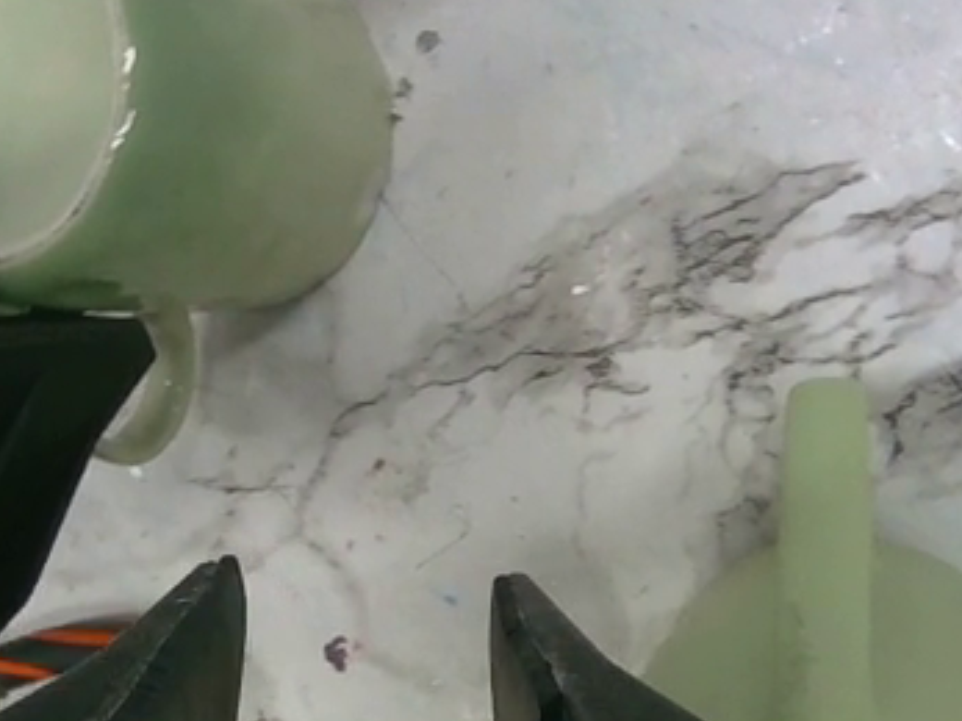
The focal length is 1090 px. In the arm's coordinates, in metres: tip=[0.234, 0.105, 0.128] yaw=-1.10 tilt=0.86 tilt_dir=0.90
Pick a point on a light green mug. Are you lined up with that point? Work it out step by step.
Light green mug: at (115, 112)
Going straight down, the gripper lands at: (604, 489)
Gap right in the image ≈ -0.059 m
Gap up in the image ≈ 0.075 m
Image right, in the arm's axes = (cos(yaw), sin(yaw)) = (cos(-1.10), sin(-1.10)) = (0.454, -0.891)
Image up, in the arm's axes = (-sin(yaw), cos(yaw)) = (0.891, 0.454)
Move = gap right * image right + gap up * image up = -0.059 * (0.454, -0.891) + 0.075 * (0.891, 0.454) = (0.040, 0.087) m
Goal = tip + move = (0.234, 0.105) + (0.040, 0.087) = (0.274, 0.192) m
Length of the move = sqrt(0.040^2 + 0.087^2) = 0.096 m
Lined up (within 0.02 m)? 0.096 >= 0.02, so no
